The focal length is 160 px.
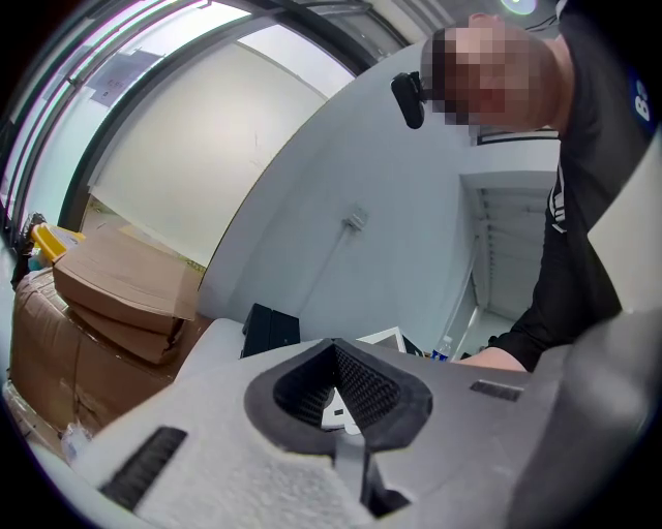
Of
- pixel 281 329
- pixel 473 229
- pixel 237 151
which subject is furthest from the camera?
pixel 473 229

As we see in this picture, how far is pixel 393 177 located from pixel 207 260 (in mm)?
994

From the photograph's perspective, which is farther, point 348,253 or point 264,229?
point 348,253

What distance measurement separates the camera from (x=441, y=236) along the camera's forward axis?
41.18 inches

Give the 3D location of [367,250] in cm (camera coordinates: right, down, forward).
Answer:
(15.8, -5.3, 68.0)

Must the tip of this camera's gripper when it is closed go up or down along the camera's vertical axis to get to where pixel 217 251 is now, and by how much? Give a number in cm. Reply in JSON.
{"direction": "up", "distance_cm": 8.4}

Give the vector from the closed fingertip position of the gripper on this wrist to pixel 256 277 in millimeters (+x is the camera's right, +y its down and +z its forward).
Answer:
(-245, -6, 347)

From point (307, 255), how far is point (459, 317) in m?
3.498

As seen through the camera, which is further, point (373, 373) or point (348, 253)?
point (348, 253)

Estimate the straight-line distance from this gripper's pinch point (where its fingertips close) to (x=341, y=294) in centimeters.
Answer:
54.9

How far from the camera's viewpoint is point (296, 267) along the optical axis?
20.70 inches

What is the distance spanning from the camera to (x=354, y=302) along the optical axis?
695 mm

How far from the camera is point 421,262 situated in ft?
3.099

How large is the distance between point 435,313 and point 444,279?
339mm

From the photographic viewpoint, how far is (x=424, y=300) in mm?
1075

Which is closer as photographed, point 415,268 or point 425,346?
point 415,268

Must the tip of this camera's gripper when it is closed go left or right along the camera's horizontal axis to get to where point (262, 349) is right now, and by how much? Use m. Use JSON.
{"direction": "left", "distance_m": 0.135}

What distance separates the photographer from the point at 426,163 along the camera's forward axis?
2.698 feet

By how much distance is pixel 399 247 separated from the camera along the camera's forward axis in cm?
79.6

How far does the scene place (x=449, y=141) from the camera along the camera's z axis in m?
0.975

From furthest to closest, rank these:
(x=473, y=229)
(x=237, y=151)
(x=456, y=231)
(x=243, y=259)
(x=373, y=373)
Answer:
(x=473, y=229) → (x=456, y=231) → (x=237, y=151) → (x=243, y=259) → (x=373, y=373)

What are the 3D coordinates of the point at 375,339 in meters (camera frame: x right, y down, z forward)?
(0.050, 0.088, 0.164)

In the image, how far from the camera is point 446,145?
0.947 metres

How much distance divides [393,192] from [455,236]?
100.1 centimetres

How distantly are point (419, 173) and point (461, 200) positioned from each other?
0.865m

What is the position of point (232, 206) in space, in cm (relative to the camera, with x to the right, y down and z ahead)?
(-47.1, -26.6, 64.1)

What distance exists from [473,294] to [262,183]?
426.4cm
